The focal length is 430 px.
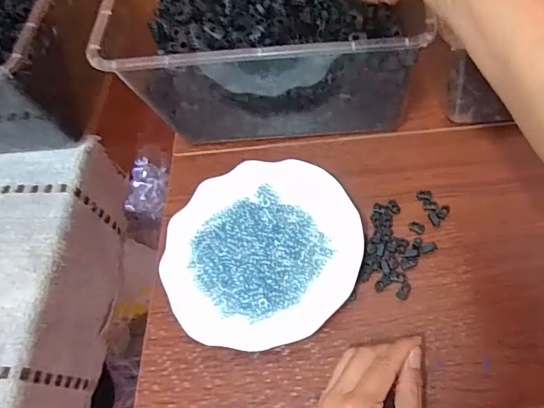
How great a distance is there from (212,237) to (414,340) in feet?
0.696

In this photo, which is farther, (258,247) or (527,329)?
(258,247)

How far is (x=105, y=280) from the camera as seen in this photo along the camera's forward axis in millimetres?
598

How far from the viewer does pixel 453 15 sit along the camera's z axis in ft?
0.968

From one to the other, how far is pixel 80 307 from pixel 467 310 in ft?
1.409

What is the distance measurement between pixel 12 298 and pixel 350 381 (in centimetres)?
36.1

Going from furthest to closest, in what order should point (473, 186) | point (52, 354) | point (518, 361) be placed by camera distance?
1. point (52, 354)
2. point (473, 186)
3. point (518, 361)

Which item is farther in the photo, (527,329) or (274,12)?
(274,12)

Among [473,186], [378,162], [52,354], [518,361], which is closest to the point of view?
[518,361]

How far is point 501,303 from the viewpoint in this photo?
36.3 centimetres

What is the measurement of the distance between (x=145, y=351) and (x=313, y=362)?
151 mm

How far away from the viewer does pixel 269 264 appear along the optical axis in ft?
1.361

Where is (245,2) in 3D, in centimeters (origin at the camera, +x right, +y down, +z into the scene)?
(-2.4, -22.3, 49.5)

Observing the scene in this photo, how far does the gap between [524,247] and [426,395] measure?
0.162 meters

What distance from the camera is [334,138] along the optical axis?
492 mm

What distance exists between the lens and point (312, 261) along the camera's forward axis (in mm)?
411

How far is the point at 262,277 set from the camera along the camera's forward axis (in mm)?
410

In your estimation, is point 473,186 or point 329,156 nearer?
point 473,186

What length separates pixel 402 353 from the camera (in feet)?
1.079

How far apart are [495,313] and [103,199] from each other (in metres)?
0.493

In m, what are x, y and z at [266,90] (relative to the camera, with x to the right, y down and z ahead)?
(-0.001, -0.112, 0.442)

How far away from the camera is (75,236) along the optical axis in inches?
21.88

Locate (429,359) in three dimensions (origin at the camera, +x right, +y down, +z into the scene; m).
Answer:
(0.137, 0.136, 0.359)
